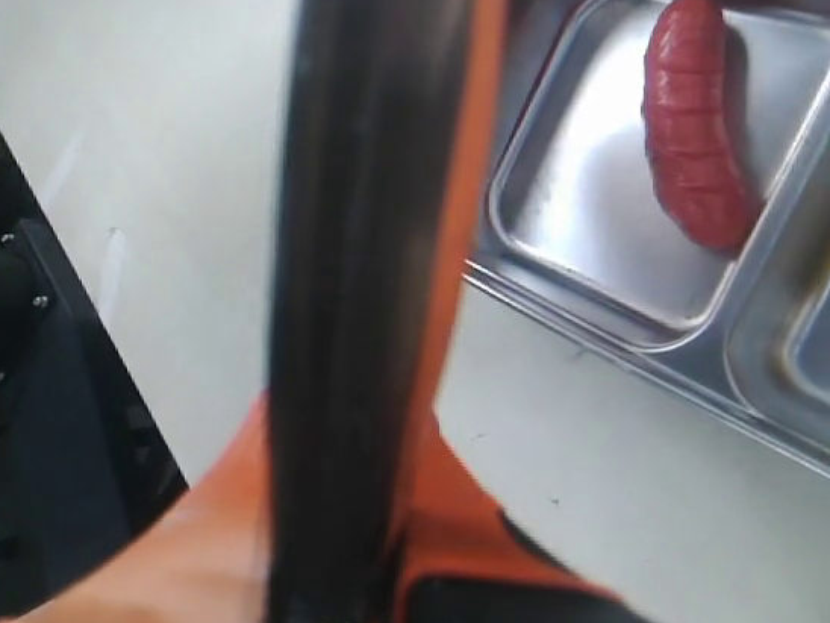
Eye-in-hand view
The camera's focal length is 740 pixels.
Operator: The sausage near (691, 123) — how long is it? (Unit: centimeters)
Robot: Best guess, 9.4cm.
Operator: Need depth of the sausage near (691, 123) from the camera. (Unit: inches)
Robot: It's about 10.6in away.
